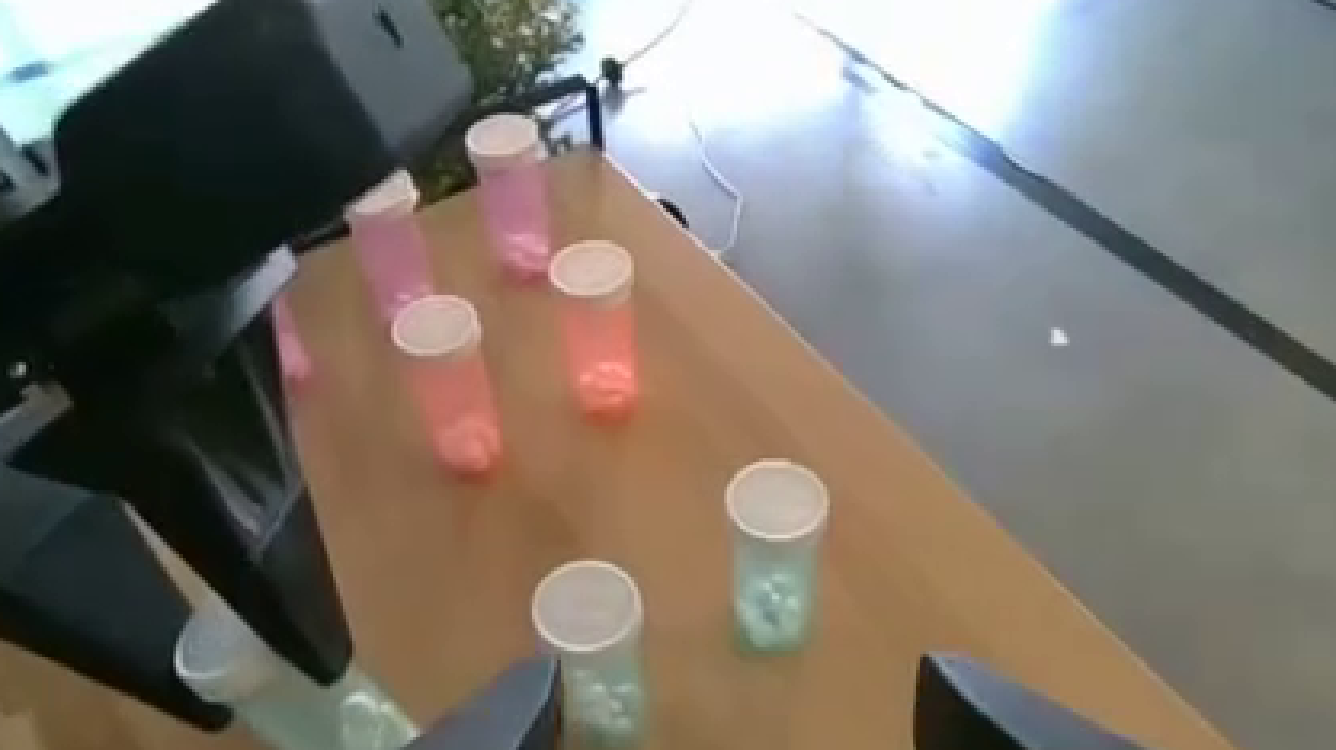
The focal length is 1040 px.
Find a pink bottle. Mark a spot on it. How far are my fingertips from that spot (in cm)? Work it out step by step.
Where the fingertips would meet: pixel (758, 696), depth ≈ 10.9 cm
Pink bottle: pixel (504, 149), depth ≈ 37.8 cm
Ahead = object depth - fingertip depth = 37.8 - 10.9 = 26.9 cm
Right of the fingertips ≈ -6.7 cm
Down from the fingertips ≈ -15.3 cm
Distance = √(ahead² + right² + down²) = √(26.9² + (-6.7)² + (-15.3)²) = 31.7 cm
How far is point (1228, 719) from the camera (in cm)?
133.4
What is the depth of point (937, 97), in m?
2.253
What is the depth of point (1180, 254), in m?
1.899
